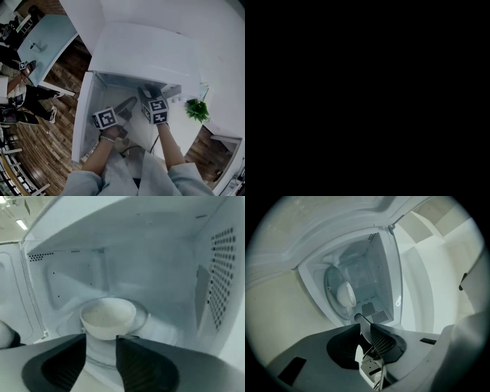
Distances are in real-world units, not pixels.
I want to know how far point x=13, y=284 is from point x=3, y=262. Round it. Somewhere around 2 inches.
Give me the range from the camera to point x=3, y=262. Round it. It's 5 inches away.
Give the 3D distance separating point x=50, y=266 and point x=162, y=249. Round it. It comes to 11 inches.
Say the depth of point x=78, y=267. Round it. Estimated at 11 inches.
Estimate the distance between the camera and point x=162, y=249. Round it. 11 inches or so.
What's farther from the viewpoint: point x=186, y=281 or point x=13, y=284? Point x=186, y=281, by depth.
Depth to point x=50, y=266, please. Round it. Maybe 8 inches.
